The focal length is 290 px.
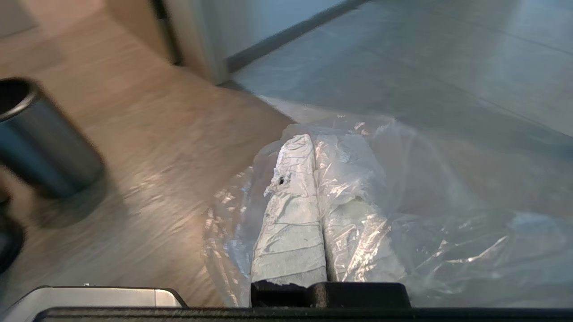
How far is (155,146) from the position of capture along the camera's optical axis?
3.474ft

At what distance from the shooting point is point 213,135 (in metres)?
1.086

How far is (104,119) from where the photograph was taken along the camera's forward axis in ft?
3.822

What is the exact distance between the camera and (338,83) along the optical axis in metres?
1.263

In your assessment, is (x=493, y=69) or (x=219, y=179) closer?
(x=219, y=179)

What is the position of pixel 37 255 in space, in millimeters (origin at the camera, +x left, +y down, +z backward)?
(711, 260, -815)

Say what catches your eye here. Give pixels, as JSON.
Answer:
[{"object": "trash bag", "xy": [430, 214]}]

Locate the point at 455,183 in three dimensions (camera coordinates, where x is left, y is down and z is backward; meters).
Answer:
(-0.535, 0.062, -0.899)

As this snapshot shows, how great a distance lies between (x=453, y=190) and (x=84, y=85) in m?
1.577

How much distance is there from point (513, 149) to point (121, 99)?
1.552 m

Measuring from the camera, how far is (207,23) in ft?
3.539

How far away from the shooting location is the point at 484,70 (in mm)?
1296

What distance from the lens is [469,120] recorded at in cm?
109.4

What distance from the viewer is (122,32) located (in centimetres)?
163.8

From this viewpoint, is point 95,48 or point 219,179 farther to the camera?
point 95,48

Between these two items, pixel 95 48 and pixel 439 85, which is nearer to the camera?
pixel 439 85

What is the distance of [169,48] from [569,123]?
168.2cm

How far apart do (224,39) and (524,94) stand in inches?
50.35
